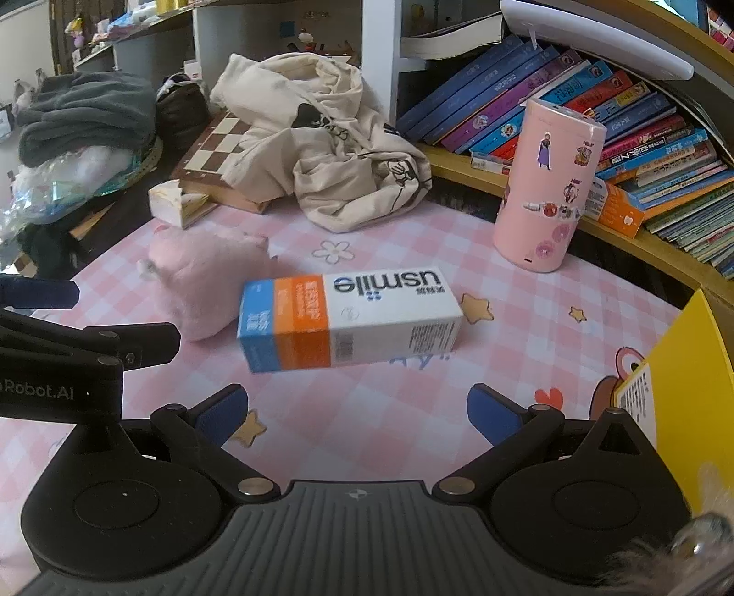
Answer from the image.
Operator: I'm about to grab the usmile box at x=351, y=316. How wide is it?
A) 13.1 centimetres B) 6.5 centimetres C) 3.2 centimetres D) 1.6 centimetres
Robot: B
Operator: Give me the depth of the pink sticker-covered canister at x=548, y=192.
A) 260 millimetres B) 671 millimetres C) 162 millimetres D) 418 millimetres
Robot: A
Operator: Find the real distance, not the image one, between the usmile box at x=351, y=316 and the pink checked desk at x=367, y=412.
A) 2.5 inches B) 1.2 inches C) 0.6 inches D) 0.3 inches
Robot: A
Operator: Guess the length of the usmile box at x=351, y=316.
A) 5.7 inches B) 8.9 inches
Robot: A
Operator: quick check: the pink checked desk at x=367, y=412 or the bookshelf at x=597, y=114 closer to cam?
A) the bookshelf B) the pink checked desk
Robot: B
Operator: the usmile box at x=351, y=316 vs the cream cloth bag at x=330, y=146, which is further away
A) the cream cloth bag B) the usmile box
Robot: A
